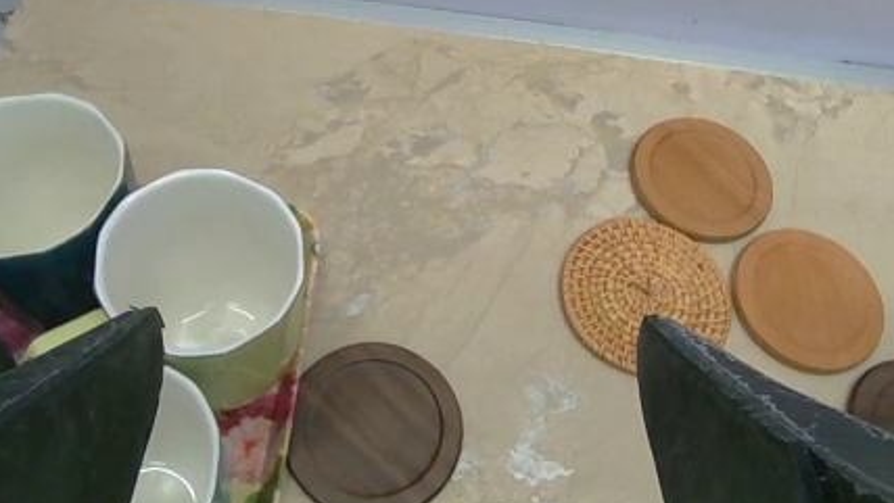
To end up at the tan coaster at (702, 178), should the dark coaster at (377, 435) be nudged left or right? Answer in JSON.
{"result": "right"}

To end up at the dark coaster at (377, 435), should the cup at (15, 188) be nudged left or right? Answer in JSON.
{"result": "right"}

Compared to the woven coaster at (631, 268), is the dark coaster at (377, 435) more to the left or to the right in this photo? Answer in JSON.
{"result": "left"}

